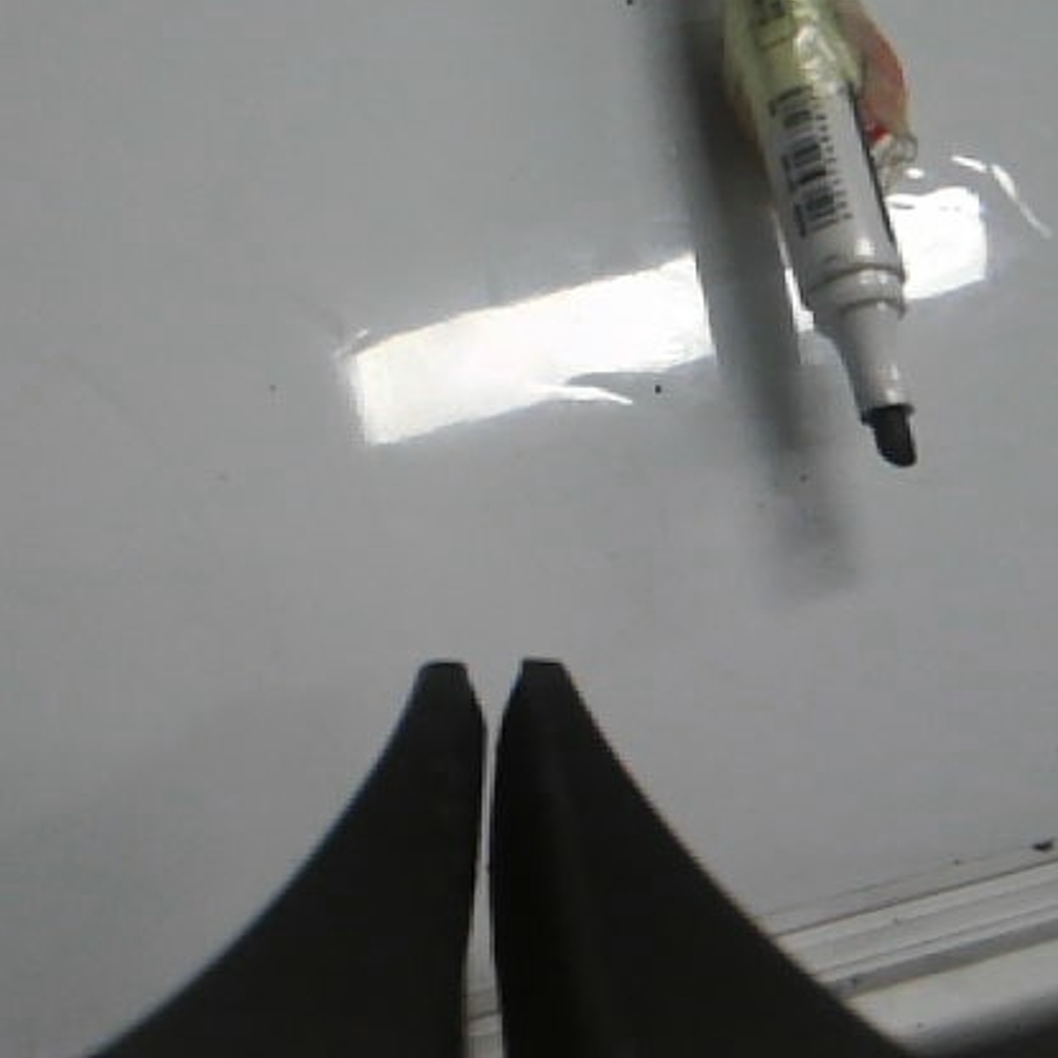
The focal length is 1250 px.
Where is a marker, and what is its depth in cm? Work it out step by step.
Pixel: (791, 62)
Opposite edges: (763, 159), (877, 131)
Span in pixels = √((877 - 763)² + (159 - 131)²) = 117 px
Physical span ≈ 1.9 cm
Distance = focal length × physical span / span in pixels = 1250 × 1.9 / 117 = 20.3 cm
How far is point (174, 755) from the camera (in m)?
0.169
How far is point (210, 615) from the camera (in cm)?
17.5
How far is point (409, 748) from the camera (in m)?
0.094
